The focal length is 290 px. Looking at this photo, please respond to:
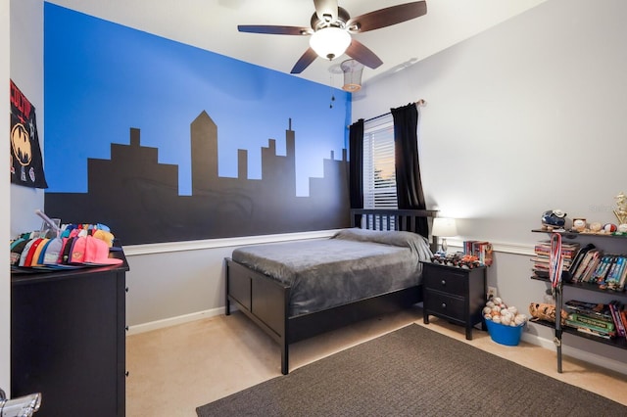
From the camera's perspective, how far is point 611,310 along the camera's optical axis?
2.00m

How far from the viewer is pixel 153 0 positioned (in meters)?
2.44

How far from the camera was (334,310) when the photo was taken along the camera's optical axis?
2.36 meters

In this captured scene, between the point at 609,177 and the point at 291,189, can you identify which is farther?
the point at 291,189

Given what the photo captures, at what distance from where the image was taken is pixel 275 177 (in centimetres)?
370

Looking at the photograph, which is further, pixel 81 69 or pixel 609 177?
pixel 81 69

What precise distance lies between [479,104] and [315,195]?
2.22 meters

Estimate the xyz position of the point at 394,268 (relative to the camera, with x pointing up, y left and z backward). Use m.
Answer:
(-0.59, -0.80, -2.82)

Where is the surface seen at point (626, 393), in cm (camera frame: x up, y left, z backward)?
(-121, -205, -188)

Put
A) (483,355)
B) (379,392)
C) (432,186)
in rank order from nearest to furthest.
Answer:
(379,392)
(483,355)
(432,186)

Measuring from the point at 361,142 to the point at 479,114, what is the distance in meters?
1.64

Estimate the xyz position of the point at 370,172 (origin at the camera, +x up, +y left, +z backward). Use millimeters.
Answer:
(535, -858, -4289)

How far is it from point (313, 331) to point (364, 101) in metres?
3.35

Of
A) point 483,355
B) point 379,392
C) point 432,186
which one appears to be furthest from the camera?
point 432,186

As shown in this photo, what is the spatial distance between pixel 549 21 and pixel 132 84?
12.6 feet

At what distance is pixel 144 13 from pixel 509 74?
3443 mm

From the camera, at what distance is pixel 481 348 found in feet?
8.02

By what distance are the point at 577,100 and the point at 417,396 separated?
2.59 meters

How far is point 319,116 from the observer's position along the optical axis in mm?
4133

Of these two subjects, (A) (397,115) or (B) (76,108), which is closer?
(B) (76,108)

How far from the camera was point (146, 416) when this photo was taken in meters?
1.70

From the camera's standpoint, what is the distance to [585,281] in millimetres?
2096

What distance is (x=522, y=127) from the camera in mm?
2637
